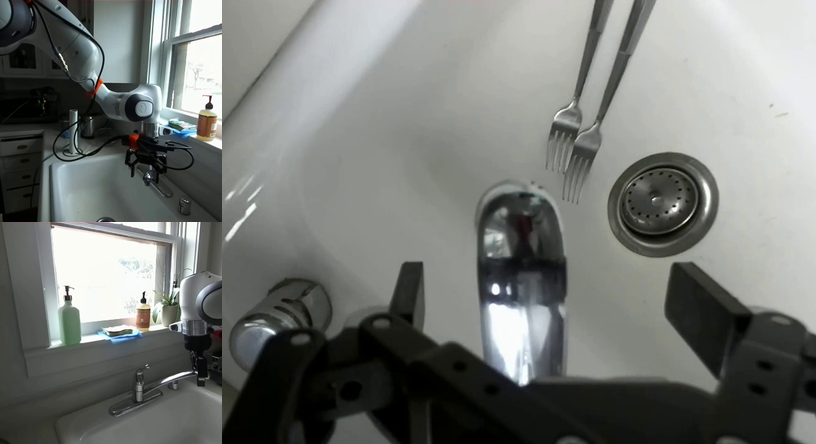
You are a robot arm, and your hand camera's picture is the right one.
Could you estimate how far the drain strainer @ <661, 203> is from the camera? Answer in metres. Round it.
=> Depth: 0.49 m.
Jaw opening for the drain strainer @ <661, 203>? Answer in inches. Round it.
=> I'd put it at 3 in.
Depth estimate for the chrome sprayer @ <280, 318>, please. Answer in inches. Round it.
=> I'd say 10 in.
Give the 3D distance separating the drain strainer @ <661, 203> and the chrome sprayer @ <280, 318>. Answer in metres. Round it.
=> roughly 0.40 m
